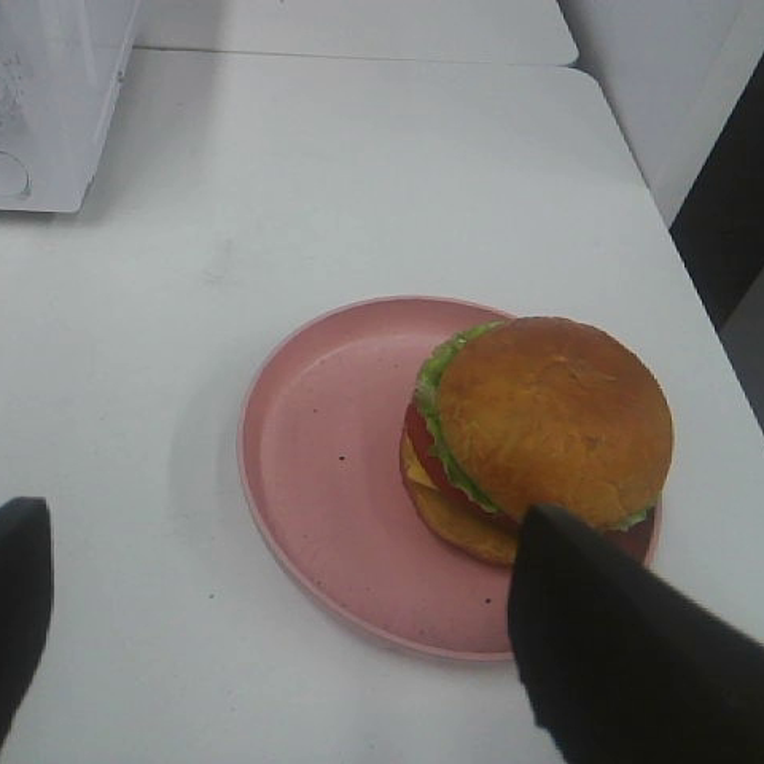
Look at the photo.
What forward distance along the tool axis separates the fingertips from the burger at (541,438), in m? Answer: The fingertips would draw level with the burger at (541,438) after a forward move of 0.187m.
Given the gripper's current pointing direction, how far ahead of the fingertips is the pink plate at (328,479), in m? Answer: Measured along the approach axis, the fingertips are short of the pink plate at (328,479) by 0.254m.
What side-to-side motion aligns the claw with the burger at (541,438), in m? Answer: The horizontal offset in the image from the tool tip to the burger at (541,438) is 0.106m right.
Does the pink plate at (328,479) appear on the left or right relative to the tool tip? Answer: To reach the pink plate at (328,479), the hand has to go right.
